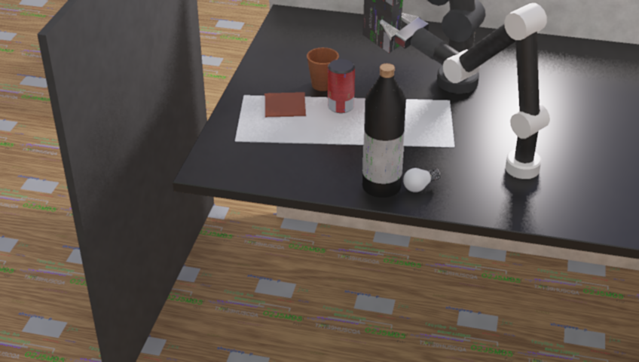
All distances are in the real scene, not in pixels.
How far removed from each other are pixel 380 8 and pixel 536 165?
1.778 feet

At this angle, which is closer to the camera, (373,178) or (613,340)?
(373,178)

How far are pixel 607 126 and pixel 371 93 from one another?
2.270 ft

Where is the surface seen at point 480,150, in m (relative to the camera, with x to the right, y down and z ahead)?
(0.381, -0.072, 2.372)

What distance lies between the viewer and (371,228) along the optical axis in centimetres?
338.8

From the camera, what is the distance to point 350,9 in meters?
2.902

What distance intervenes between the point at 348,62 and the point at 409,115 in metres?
0.202

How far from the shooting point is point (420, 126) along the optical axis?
244.8 cm

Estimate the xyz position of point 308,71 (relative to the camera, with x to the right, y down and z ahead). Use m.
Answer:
(-0.029, -0.290, 2.653)

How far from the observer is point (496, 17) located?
9.228 ft

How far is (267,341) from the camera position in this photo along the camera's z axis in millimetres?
2994

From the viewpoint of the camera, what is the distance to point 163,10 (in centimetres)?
275.8

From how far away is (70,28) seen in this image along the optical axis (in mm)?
2204

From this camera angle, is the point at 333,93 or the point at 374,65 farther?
the point at 374,65

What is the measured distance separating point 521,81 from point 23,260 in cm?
185.2

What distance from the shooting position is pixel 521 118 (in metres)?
2.200

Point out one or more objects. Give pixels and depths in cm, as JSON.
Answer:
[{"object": "bulb", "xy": [420, 179], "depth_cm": 221.4}, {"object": "cup", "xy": [320, 66], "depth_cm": 252.1}]

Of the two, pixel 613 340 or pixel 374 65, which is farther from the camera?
pixel 613 340
